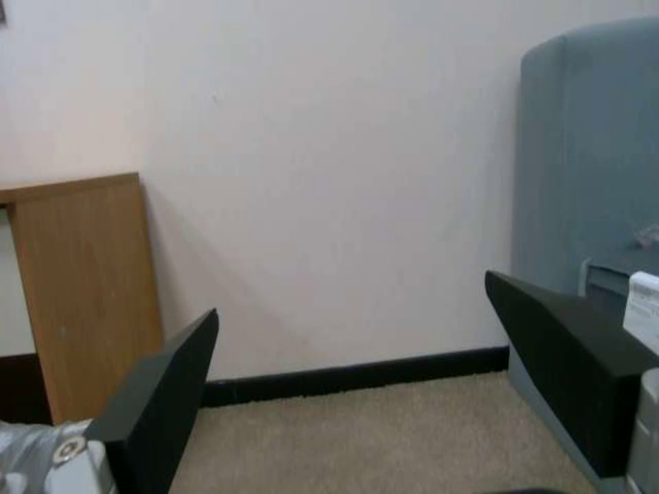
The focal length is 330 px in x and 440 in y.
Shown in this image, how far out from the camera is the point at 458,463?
2.055 ft

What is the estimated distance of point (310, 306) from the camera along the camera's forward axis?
782mm

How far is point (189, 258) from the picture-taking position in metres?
0.74

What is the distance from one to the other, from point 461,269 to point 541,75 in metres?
0.34

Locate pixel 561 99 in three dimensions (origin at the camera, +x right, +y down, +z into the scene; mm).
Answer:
(402, -193, 576)

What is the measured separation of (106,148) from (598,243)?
0.96m

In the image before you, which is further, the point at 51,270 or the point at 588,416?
the point at 51,270

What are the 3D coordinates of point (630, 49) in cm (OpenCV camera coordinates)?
(51.0, -25.3, 56.4)

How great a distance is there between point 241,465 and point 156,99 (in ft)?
1.92

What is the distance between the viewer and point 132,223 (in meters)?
0.67

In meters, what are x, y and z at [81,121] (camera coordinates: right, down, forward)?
(-0.517, -0.196, 0.685)

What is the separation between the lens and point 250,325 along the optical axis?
30.74 inches

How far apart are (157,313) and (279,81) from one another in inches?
18.46

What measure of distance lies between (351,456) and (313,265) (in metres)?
0.31

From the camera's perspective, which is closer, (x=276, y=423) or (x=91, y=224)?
(x=91, y=224)

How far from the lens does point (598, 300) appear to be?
0.49 metres

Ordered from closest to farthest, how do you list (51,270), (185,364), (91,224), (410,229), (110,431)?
(110,431), (185,364), (51,270), (91,224), (410,229)

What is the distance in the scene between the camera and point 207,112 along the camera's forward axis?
69.7 centimetres

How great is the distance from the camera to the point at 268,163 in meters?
0.72

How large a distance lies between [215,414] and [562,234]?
2.541ft

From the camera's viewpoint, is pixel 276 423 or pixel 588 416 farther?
pixel 276 423

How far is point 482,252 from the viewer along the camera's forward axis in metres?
0.79

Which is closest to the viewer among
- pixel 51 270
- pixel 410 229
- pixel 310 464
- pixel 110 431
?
pixel 110 431
